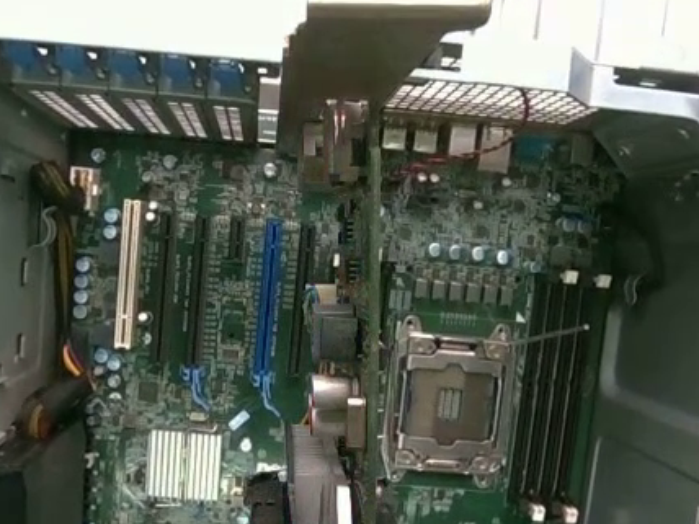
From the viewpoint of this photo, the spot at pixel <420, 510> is 39.5 centimeters away.
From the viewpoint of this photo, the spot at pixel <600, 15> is 42.7 centimeters away.
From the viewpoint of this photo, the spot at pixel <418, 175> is 38.7 centimeters away.
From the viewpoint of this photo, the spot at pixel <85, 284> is 36.1 centimeters away.
